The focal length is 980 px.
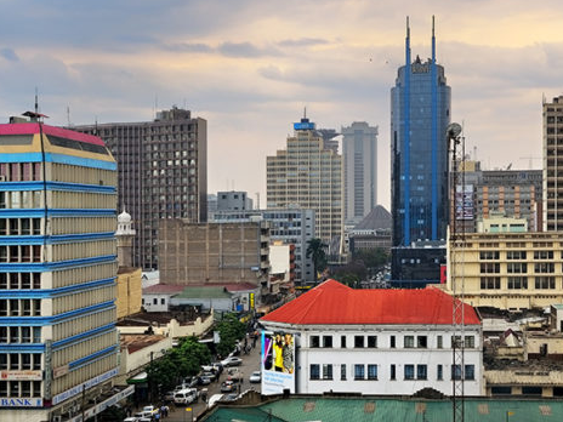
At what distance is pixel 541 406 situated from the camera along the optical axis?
6973 cm

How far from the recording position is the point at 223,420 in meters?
64.8

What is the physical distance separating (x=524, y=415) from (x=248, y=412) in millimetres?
18954

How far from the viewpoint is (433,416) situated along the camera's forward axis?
6777 cm

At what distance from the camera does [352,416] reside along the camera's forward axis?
67.4m

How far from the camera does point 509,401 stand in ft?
231

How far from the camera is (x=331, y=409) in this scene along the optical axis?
69.0 m

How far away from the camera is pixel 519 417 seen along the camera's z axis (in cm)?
6718

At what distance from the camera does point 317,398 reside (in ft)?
234

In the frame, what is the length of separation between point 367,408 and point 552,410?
42.4ft

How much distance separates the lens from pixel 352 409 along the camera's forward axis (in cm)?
6873

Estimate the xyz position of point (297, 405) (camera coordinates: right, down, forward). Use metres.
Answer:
(1.16, 13.77, 69.81)

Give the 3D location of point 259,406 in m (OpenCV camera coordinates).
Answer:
(-1.58, 13.79, 69.51)

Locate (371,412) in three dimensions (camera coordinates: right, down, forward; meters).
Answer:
(6.26, 13.98, 68.29)
